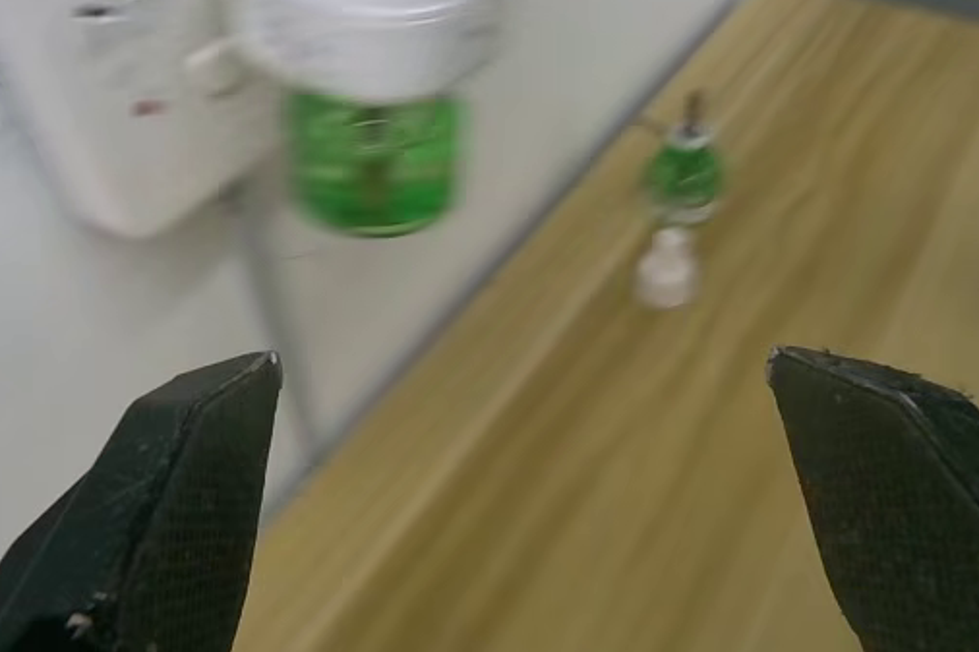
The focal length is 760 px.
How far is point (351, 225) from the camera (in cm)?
19.7
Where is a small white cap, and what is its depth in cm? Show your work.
Position in the image: (666, 271)
Edge pixels: (667, 229), (667, 306)
Apparent span = 306 - 229 = 77 px
Physical span ~ 4.3 cm
Depth = focal length * physical span / apparent span = 760 * 4.3 / 77 = 42.4 cm
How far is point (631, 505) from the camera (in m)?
0.35
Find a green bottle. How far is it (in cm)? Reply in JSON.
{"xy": [374, 165], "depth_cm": 18.4}
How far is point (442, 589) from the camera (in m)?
0.33
